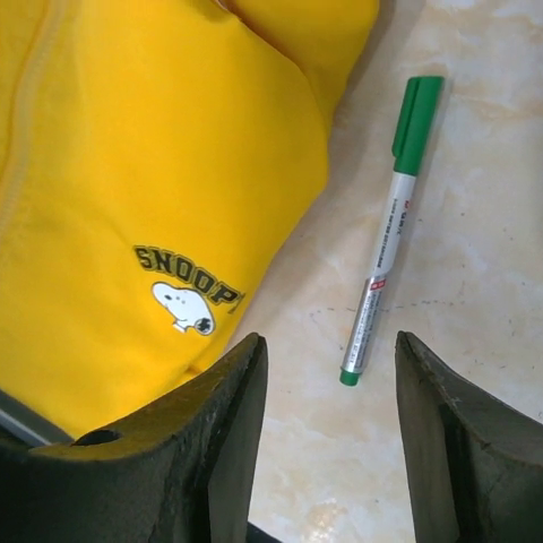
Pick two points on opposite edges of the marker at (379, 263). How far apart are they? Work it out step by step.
Physical span ≈ 13.9 cm
Edges: (349, 384), (426, 76)
Span in the image = √((426 − 349)² + (384 − 76)²) = 317 px
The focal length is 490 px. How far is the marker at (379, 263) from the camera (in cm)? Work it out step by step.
Distance = focal length × physical span / span in the image = 490 × 13.9 / 317 = 21.5 cm
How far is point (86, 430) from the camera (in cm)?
25.3
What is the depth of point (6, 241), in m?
0.240
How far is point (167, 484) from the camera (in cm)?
6.2
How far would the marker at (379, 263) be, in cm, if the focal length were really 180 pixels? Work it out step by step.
Distance = focal length × physical span / span in the image = 180 × 13.9 / 317 = 7.9 cm
